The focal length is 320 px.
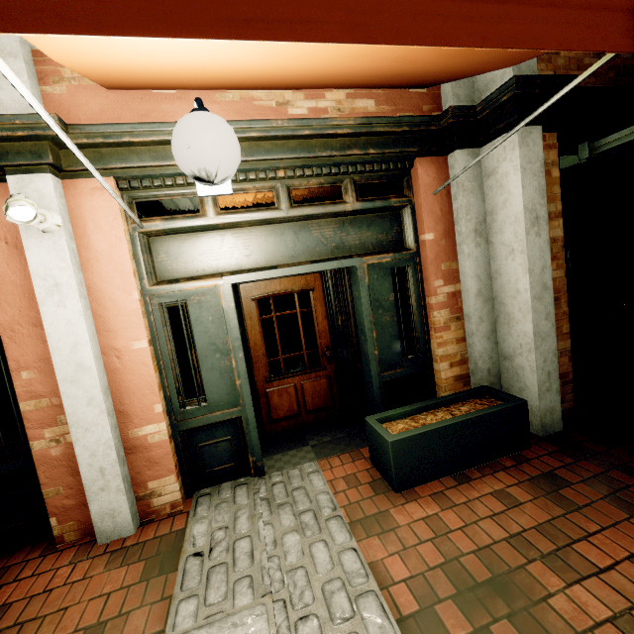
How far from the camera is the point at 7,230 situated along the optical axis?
255 centimetres

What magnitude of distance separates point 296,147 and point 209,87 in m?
0.86

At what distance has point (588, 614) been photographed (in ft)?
5.53

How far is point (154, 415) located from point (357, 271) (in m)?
2.45

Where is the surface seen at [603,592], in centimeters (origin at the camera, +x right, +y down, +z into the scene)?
(160, 154, 177)

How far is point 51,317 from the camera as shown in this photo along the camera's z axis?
8.31 ft

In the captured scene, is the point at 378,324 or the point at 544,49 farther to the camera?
the point at 378,324

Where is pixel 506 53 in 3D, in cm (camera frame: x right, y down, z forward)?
(125, -174, 209)

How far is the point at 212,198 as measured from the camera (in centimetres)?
305

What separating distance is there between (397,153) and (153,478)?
403 cm

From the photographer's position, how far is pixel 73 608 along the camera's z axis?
217 cm

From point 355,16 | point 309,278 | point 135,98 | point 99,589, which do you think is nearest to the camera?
point 355,16

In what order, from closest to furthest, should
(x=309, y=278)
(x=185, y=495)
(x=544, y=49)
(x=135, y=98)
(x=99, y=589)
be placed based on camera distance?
(x=544, y=49) → (x=99, y=589) → (x=135, y=98) → (x=185, y=495) → (x=309, y=278)

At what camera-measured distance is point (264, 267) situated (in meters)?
3.26

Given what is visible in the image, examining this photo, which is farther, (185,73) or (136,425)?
(136,425)

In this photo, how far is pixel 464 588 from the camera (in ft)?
6.27

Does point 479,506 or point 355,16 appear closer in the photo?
point 355,16

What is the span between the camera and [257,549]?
7.88 feet

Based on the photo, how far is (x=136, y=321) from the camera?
9.29ft

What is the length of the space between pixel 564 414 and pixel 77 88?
224 inches

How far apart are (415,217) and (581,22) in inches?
85.7

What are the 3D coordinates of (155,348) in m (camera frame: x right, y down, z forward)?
(-1.53, 0.30, 3.00)

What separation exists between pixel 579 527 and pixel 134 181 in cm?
439
